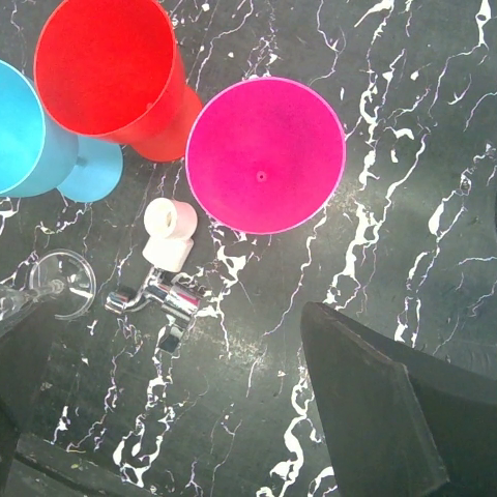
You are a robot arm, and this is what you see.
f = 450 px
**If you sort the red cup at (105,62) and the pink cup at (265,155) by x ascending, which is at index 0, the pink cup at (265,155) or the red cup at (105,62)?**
The red cup.

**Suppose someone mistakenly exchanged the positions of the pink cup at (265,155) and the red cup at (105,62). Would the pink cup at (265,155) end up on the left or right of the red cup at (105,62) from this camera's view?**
Left.

